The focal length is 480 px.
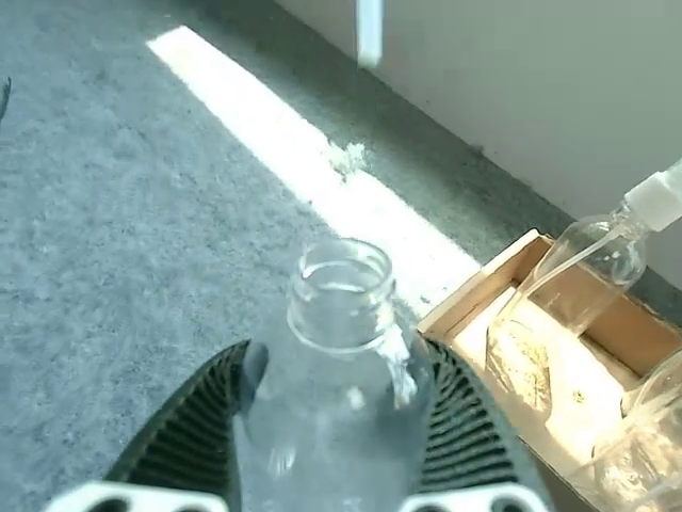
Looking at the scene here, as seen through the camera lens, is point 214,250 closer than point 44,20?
Yes

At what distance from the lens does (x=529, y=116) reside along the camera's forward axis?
438 mm

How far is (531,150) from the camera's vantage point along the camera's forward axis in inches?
17.57

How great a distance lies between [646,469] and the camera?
0.828 ft

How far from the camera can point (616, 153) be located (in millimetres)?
401

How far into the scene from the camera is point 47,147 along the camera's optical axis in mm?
291

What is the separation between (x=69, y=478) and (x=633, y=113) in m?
0.432

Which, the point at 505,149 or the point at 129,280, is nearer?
the point at 129,280

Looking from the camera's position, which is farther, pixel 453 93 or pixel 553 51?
pixel 453 93

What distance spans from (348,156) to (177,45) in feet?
0.661

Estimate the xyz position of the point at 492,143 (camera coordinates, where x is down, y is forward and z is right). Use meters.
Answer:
(-0.110, 0.469, 0.136)

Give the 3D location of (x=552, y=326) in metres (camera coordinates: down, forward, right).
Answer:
(0.046, 0.315, 0.130)

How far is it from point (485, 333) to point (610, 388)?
0.267 feet

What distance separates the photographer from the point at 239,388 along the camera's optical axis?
10.6cm

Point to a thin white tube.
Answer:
[369,31]

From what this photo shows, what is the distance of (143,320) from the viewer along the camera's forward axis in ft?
0.749

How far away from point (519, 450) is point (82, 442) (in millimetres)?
169

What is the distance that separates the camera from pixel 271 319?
252mm
